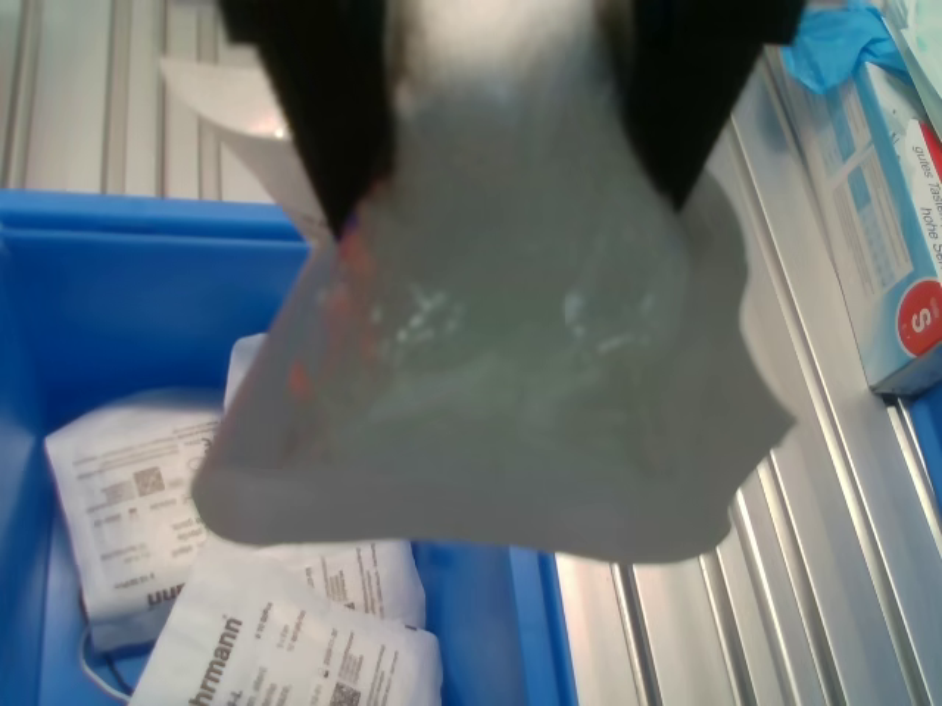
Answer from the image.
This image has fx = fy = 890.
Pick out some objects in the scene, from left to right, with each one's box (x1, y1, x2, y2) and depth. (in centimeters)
- blue plastic bin: [0, 191, 576, 706]; 26.6 cm
- white medical package: [46, 390, 221, 652]; 30.4 cm
- white medical package: [131, 538, 443, 706]; 25.8 cm
- white medical package: [224, 334, 425, 628]; 29.4 cm

